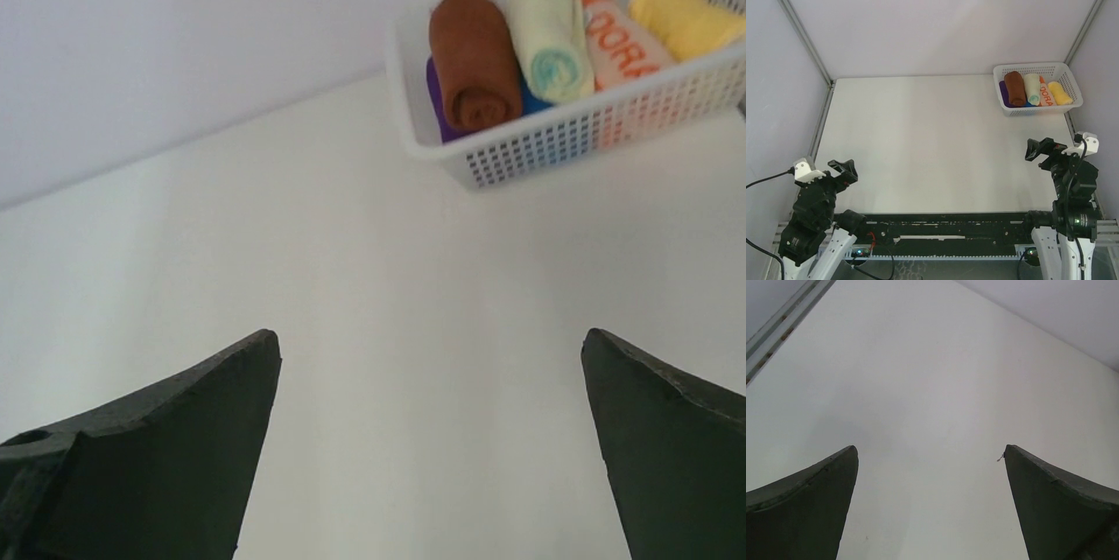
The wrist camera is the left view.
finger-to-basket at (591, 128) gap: 0.372 m
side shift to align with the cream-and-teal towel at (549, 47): right: 0.099 m
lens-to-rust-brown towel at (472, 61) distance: 0.448 m
